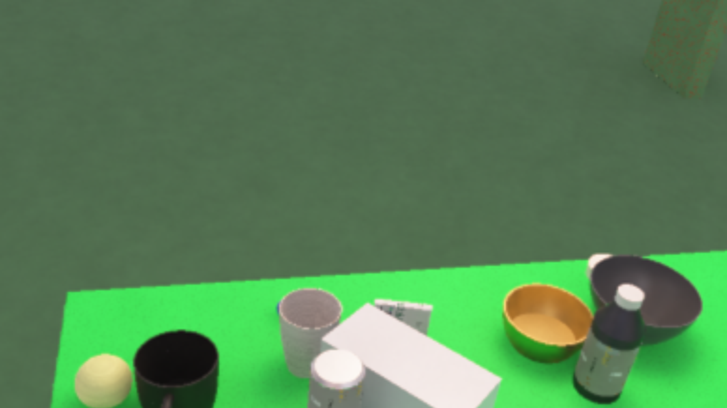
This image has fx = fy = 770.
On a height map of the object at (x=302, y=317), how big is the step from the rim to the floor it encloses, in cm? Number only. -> 8.7
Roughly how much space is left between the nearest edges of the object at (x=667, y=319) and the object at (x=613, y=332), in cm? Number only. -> 3.2
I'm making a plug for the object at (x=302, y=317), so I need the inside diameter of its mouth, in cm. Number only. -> 6.8
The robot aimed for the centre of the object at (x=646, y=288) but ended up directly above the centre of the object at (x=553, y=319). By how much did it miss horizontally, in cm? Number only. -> 14.3
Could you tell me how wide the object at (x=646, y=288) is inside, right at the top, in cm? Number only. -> 14.9
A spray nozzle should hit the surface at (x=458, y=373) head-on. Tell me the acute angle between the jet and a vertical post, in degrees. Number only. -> 0
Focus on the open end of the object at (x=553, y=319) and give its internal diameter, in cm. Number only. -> 11.4
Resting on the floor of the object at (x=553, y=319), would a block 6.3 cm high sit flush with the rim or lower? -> No.
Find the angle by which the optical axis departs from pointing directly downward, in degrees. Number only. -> 57
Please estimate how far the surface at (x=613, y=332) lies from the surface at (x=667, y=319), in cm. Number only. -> 22.4
